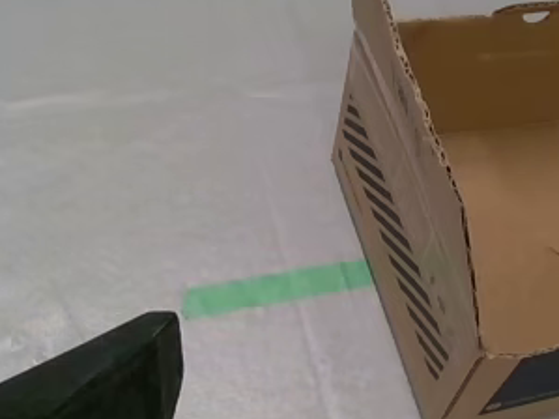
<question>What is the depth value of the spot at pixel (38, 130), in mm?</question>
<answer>442</answer>
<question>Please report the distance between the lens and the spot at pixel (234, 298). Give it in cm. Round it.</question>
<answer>38</answer>
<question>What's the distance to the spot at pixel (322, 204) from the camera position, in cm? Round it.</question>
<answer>42</answer>
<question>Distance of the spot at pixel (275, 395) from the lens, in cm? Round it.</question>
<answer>35</answer>
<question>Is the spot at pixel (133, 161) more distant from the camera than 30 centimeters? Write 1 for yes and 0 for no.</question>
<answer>1</answer>
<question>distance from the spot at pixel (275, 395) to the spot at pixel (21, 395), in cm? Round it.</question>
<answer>28</answer>
